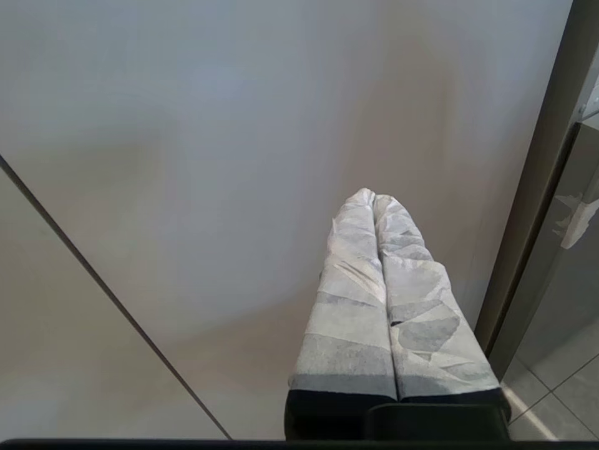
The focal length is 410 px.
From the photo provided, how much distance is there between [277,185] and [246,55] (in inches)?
4.56

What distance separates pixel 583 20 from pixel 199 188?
46.1 cm

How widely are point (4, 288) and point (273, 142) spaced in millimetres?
220

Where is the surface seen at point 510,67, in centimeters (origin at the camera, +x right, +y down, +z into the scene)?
(22.4, -16.7, 41.1)

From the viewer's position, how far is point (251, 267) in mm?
410

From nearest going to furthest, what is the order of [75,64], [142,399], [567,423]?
[75,64]
[142,399]
[567,423]

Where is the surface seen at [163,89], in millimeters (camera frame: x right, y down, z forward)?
(-87, -87, 269)

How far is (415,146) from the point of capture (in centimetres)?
41.2

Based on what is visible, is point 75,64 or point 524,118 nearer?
point 75,64

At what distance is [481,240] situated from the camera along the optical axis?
616 millimetres

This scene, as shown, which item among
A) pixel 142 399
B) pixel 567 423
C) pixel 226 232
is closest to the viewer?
pixel 226 232

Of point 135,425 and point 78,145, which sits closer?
point 78,145

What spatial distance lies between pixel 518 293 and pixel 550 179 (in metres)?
0.266

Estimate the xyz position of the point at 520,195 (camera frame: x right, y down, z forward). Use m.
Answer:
(0.355, -0.047, 0.619)

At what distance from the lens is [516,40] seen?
1.286 feet

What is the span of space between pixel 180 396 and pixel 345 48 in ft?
1.386

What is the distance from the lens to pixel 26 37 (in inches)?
8.79

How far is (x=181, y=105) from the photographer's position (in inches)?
11.03

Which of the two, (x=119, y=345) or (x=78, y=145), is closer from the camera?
(x=78, y=145)

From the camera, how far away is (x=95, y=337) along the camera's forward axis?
0.373 metres

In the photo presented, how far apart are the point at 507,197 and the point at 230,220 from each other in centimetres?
42.9

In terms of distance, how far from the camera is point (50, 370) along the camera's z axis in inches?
14.56

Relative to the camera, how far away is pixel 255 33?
0.272 metres
